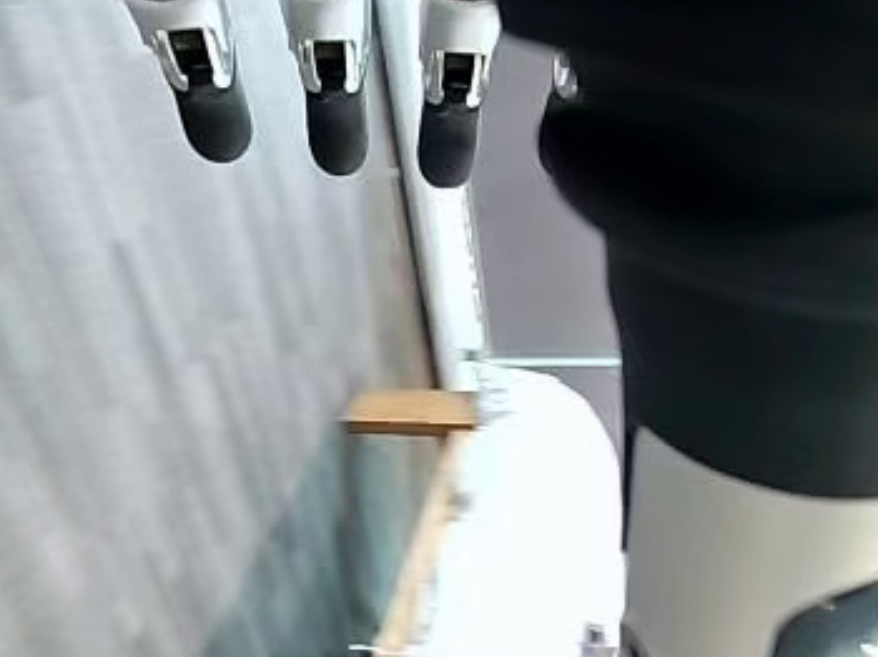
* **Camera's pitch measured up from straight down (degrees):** 73
